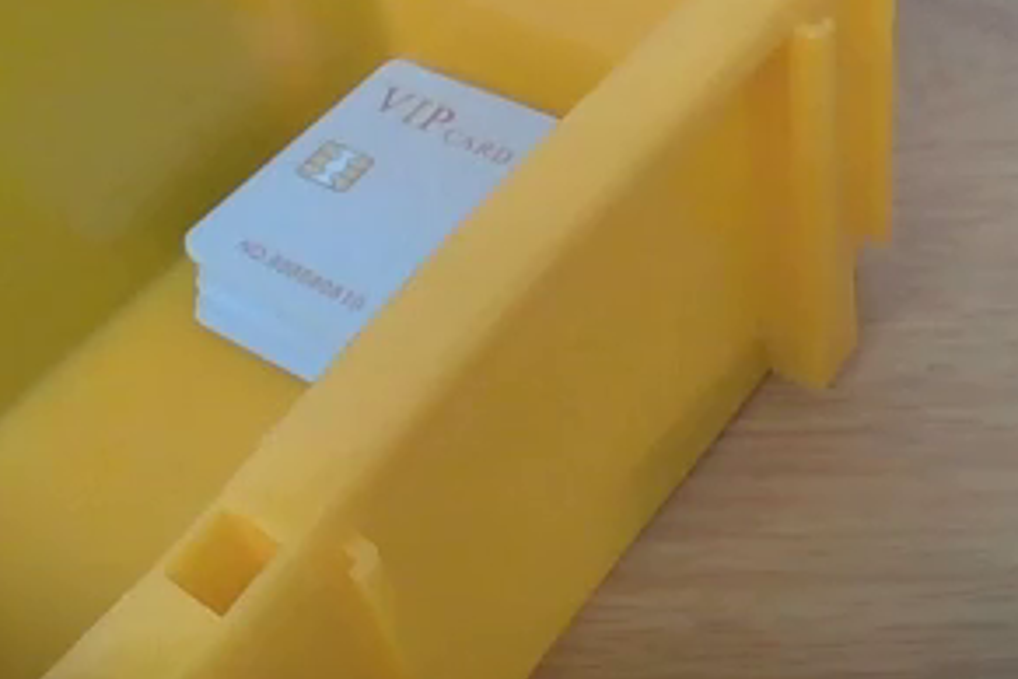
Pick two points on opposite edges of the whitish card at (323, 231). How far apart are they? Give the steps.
Actual size ≈ 5.8 cm
Edge pixels: (224, 336), (463, 85)
Apparent size = √((463 − 224)² + (336 − 85)²) = 347 px
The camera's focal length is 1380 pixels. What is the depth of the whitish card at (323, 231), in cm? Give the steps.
Depth = focal length × actual size ÷ apparent size = 1380 × 5.8 ÷ 347 = 23.1 cm
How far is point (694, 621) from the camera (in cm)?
18.1
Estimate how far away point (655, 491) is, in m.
0.187
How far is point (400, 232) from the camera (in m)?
0.219
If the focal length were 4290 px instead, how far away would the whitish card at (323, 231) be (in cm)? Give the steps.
Depth = focal length × actual size ÷ apparent size = 4290 × 5.8 ÷ 347 = 71.7 cm
